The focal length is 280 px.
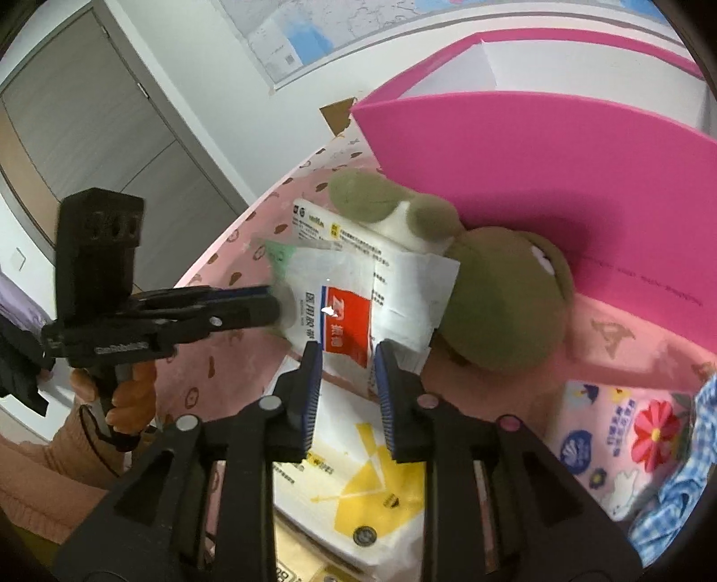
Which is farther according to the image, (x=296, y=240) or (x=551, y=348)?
(x=296, y=240)

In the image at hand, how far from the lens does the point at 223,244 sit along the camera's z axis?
349 millimetres

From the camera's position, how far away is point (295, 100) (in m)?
0.536

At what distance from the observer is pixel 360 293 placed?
0.127 metres

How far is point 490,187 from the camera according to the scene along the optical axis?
0.354 feet

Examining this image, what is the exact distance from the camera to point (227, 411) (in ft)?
0.548

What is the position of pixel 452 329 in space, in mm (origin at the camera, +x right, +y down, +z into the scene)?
(42, 20, 105)

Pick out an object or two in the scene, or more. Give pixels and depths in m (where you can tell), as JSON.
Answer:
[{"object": "blue checked cloth", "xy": [690, 470]}, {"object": "pink floral pack", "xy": [628, 430]}, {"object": "box wall", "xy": [538, 179], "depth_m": 0.085}, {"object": "plush toy", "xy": [507, 305], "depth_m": 0.086}]

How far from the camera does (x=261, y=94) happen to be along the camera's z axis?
59.0cm

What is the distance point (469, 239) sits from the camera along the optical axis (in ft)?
0.343

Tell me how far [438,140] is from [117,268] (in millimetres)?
207

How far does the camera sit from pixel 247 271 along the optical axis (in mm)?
276

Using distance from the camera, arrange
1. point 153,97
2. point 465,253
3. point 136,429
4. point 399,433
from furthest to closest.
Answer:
point 153,97
point 136,429
point 465,253
point 399,433

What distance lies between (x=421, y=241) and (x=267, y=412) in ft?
0.287

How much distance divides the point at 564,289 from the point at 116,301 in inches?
9.85

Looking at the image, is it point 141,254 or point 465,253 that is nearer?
point 465,253

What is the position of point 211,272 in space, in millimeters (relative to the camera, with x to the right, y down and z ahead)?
(-171, -10, 315)

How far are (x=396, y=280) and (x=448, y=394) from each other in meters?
0.062
